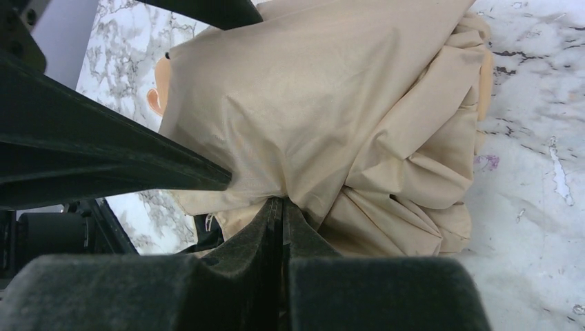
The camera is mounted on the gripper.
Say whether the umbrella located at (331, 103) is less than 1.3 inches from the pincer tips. No.
